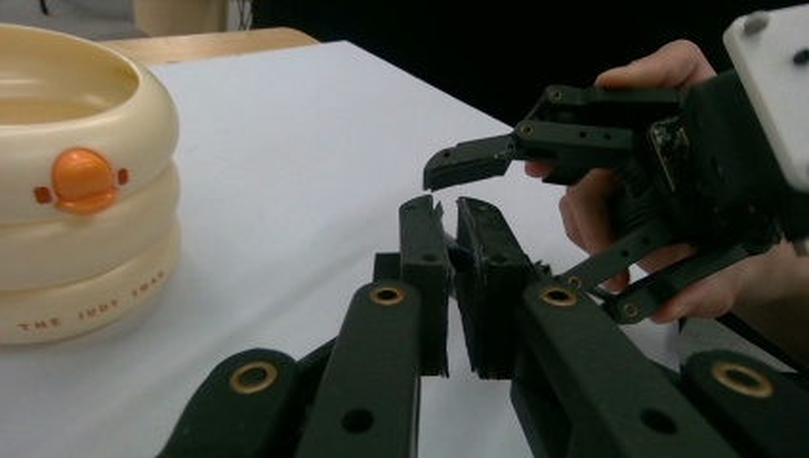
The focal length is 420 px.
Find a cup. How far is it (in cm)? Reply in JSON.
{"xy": [75, 220], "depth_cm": 14.7}
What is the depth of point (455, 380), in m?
0.224
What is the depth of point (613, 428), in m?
0.048
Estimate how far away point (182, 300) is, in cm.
21.0
